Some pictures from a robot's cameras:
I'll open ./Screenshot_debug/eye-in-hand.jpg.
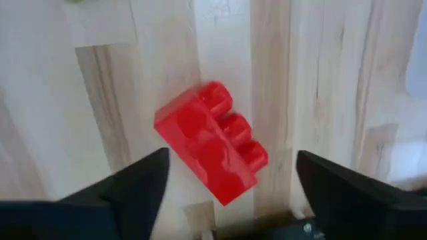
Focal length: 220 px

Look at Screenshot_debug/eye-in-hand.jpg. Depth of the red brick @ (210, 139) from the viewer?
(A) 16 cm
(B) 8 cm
A
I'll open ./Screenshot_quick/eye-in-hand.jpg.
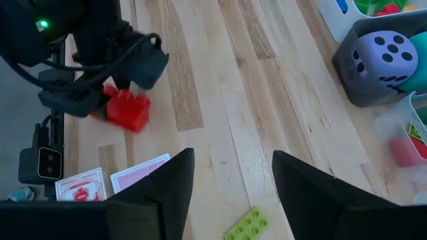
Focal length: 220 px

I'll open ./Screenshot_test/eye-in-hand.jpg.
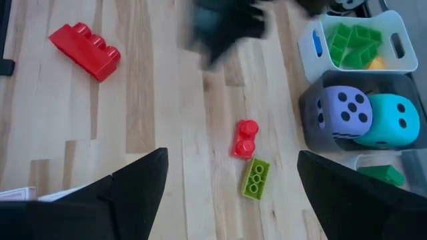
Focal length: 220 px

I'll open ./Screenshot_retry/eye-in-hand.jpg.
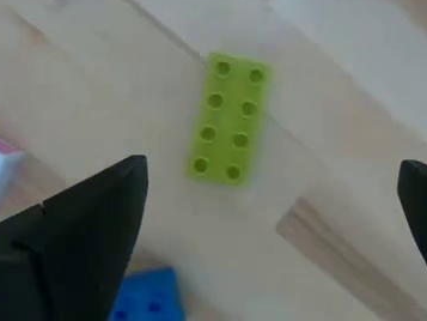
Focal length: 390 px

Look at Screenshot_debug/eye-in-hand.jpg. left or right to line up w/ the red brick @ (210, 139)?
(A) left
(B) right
A
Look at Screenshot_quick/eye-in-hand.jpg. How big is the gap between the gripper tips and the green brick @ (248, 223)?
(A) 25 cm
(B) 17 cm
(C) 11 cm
A
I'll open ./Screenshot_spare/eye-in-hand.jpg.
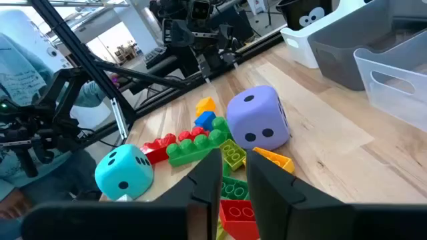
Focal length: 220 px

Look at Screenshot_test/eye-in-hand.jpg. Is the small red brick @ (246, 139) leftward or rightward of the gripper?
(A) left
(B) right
B
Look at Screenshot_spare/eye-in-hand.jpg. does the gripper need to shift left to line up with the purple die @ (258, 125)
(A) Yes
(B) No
B
